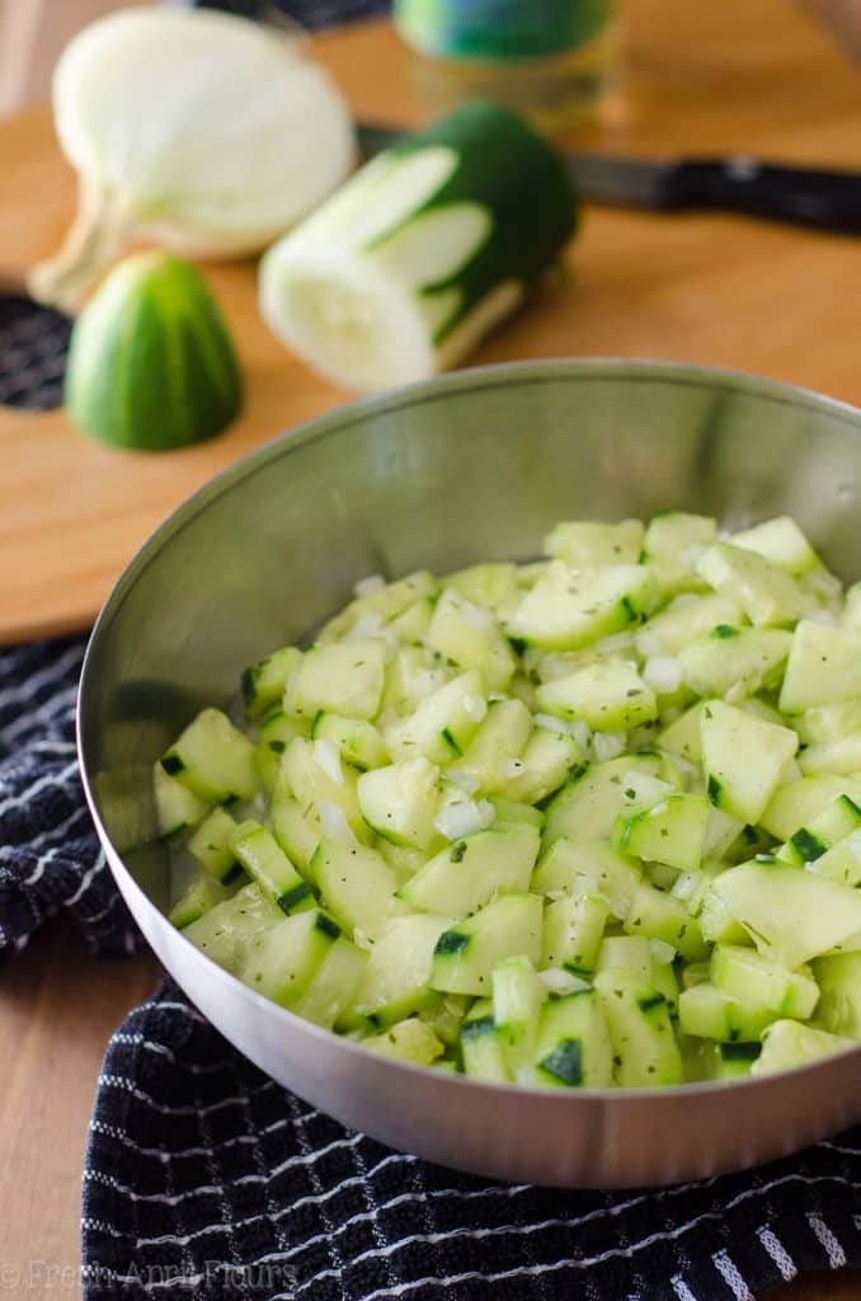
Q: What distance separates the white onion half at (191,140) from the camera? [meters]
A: 0.60 m
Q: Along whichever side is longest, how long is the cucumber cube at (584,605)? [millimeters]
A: 33 mm
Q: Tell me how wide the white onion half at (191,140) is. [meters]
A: 0.07 m
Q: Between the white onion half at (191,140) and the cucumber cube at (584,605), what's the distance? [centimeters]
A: 21 cm
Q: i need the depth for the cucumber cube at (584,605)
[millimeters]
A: 473 mm
